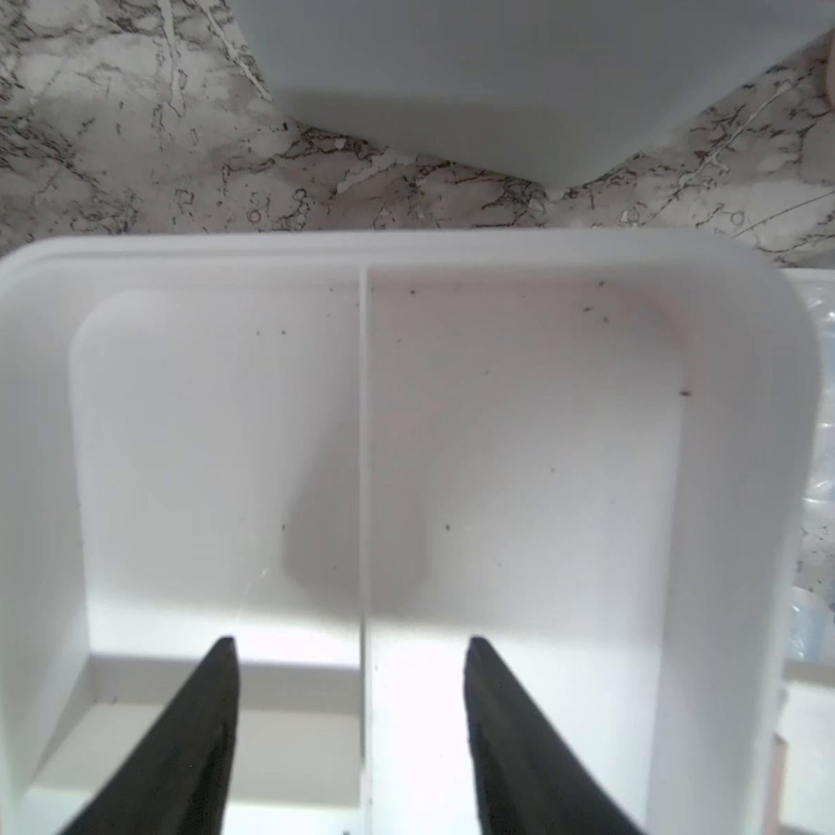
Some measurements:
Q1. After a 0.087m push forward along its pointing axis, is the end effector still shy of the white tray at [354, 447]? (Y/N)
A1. N

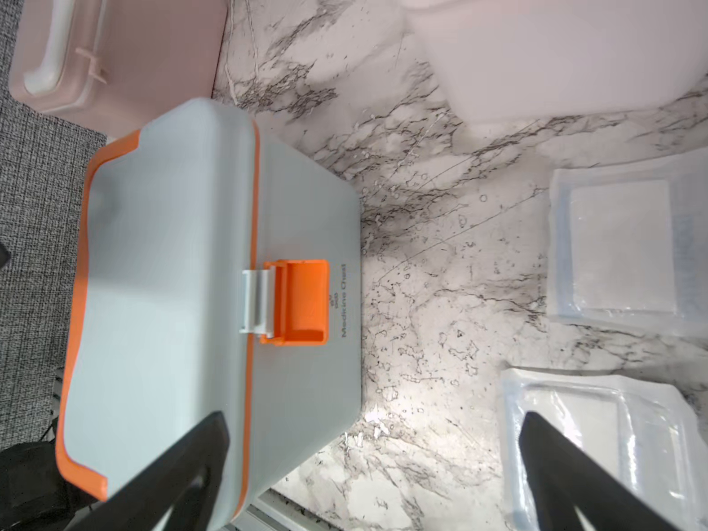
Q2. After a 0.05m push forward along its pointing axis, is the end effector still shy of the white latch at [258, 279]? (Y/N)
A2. Y

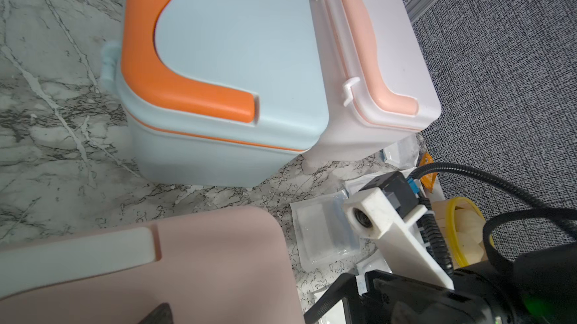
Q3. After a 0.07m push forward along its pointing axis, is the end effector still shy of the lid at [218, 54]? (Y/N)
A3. Y

